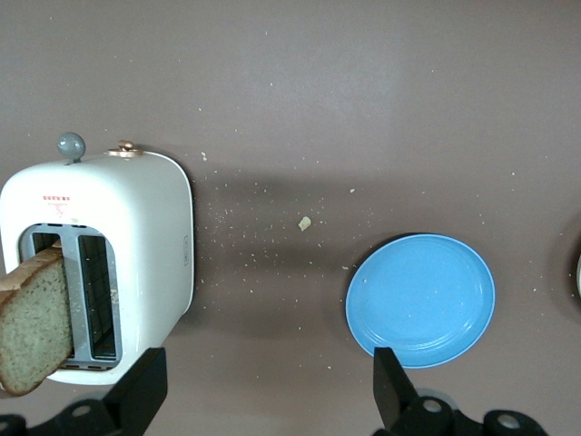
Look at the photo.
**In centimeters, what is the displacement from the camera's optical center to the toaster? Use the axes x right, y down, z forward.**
(-15.2, -1.3, 30.5)

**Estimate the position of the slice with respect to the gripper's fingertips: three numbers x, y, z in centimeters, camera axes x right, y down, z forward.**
(-20.6, 1.6, 12.7)

